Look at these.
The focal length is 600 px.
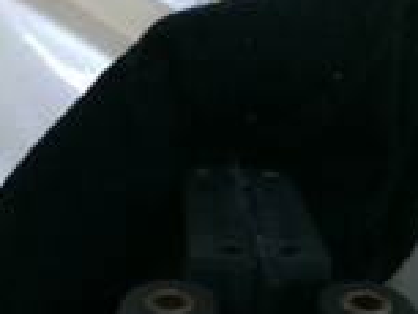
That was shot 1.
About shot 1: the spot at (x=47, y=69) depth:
15.4 cm
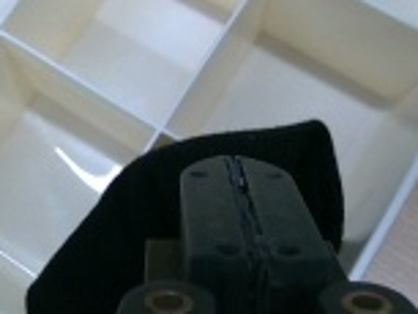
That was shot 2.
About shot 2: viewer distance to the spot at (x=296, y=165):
12.7 cm
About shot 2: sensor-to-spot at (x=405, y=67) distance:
18.7 cm
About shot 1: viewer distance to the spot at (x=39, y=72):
15.3 cm
